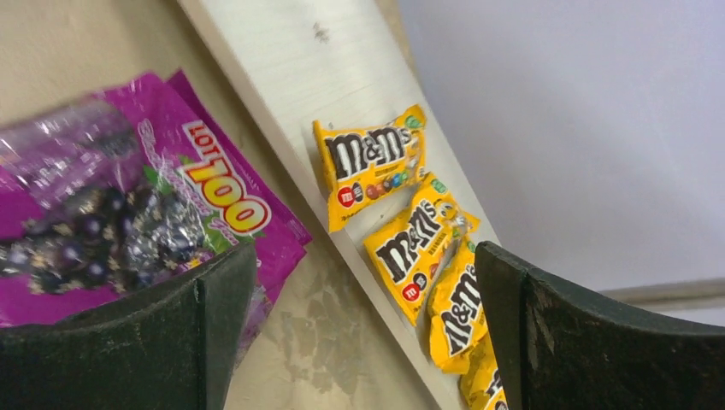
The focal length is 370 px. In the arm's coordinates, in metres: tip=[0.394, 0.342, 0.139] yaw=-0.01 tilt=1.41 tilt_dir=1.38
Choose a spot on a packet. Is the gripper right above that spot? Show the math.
Packet: at (406, 247)
Where the gripper would land: (214, 296)
Gap right in the image: about 0.086 m
Gap up in the image: about 0.033 m
Image right, in the arm's axes = (cos(yaw), sin(yaw)) = (cos(-0.01), sin(-0.01)) = (1.000, -0.010)
Image up, in the arm's axes = (-sin(yaw), cos(yaw)) = (0.010, 1.000)
Move = gap right * image right + gap up * image up = 0.086 * (1.000, -0.010) + 0.033 * (0.010, 1.000) = (0.086, 0.032) m
Goal = tip + move = (0.394, 0.342) + (0.086, 0.032) = (0.480, 0.374) m
Distance to move = sqrt(0.086^2 + 0.032^2) = 0.092 m
Lined up (within 0.02 m)? 0.092 >= 0.02, so no
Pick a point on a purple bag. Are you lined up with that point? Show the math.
Purple bag: at (134, 190)
Where the gripper would land: (214, 296)
Gap right in the image: about -0.067 m
Gap up in the image: about 0.032 m
Image right, in the arm's axes = (cos(yaw), sin(yaw)) = (cos(-0.01), sin(-0.01)) = (1.000, -0.010)
Image up, in the arm's axes = (-sin(yaw), cos(yaw)) = (0.010, 1.000)
Move = gap right * image right + gap up * image up = -0.067 * (1.000, -0.010) + 0.032 * (0.010, 1.000) = (-0.067, 0.033) m
Goal = tip + move = (0.394, 0.342) + (-0.067, 0.033) = (0.327, 0.375) m
Distance to move = sqrt((-0.067)^2 + 0.033^2) = 0.075 m
Lined up (within 0.02 m)? 0.075 >= 0.02, so no
